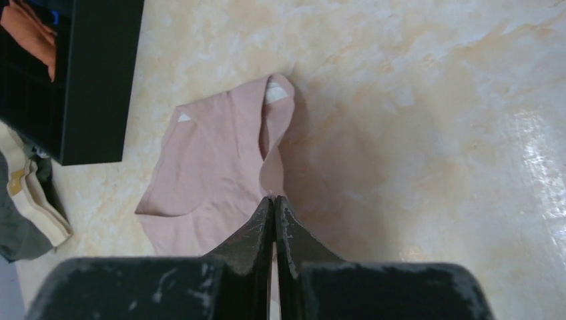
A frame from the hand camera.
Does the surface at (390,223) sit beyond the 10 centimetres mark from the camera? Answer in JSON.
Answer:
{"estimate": true}
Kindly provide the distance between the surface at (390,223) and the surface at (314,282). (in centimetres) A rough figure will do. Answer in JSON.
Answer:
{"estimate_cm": 22}
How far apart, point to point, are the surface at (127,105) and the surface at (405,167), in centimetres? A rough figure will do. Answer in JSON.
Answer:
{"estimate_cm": 36}
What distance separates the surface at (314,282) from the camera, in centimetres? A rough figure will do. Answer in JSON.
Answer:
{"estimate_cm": 3}
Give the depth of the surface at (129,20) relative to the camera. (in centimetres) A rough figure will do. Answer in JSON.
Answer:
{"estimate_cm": 36}
